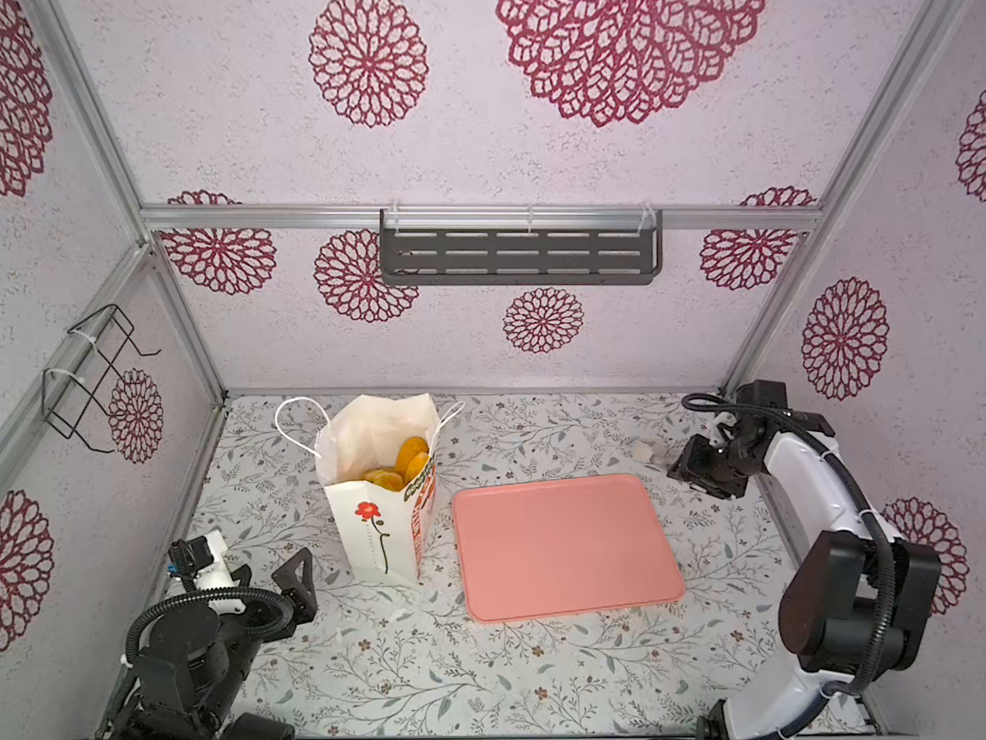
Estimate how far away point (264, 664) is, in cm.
85.9
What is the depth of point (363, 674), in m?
0.85
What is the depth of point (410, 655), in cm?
86.6
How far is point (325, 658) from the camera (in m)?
0.87
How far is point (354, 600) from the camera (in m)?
0.93
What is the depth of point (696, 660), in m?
0.86
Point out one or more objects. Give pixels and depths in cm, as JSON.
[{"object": "white floral paper bag", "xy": [383, 532], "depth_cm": 83.6}, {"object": "yellow croissant fake bread", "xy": [412, 446], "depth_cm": 95.3}, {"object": "pink plastic tray", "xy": [547, 537], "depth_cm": 99.6}]
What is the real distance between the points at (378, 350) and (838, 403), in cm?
88.4
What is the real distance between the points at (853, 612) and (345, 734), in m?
0.66
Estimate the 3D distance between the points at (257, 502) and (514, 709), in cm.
60.1
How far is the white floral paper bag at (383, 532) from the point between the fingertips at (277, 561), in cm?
19.6
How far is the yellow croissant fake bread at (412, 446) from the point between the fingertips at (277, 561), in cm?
34.4
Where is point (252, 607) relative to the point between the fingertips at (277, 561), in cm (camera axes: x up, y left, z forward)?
-2.7, -0.6, -10.2
